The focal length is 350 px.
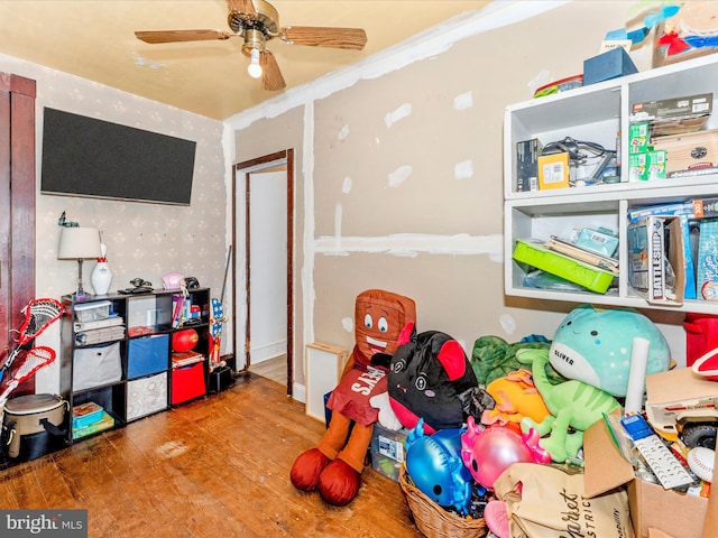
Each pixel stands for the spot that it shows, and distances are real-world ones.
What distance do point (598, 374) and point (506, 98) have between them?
1.44m

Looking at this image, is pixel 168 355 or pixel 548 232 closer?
pixel 548 232

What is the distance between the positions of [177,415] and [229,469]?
0.97 m

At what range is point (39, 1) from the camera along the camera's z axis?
6.01ft

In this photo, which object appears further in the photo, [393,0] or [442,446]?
[393,0]

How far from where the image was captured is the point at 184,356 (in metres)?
3.06

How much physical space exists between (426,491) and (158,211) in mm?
3017

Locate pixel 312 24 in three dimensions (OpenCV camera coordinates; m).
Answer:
(-0.27, -1.42, 2.05)

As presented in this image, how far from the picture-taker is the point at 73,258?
2529mm

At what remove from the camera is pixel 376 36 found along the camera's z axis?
7.09 feet

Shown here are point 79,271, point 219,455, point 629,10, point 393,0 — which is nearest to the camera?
point 629,10

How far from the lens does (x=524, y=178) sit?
62.5 inches

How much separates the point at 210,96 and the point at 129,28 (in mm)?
939

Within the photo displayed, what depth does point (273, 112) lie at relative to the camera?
3191 millimetres

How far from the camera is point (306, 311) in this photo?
301 centimetres

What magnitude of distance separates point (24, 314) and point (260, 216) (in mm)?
2090

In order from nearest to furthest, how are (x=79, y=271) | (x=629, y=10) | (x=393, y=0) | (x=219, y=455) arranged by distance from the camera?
(x=629, y=10)
(x=393, y=0)
(x=219, y=455)
(x=79, y=271)

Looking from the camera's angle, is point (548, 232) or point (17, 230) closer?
point (548, 232)

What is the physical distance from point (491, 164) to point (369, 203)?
893 millimetres

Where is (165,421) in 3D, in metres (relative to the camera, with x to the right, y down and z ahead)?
(-1.47, 1.16, 2.69)

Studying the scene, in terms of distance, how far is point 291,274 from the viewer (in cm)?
311

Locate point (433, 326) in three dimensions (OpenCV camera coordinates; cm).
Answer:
(47, 37, 224)

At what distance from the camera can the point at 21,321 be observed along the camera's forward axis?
2.45m
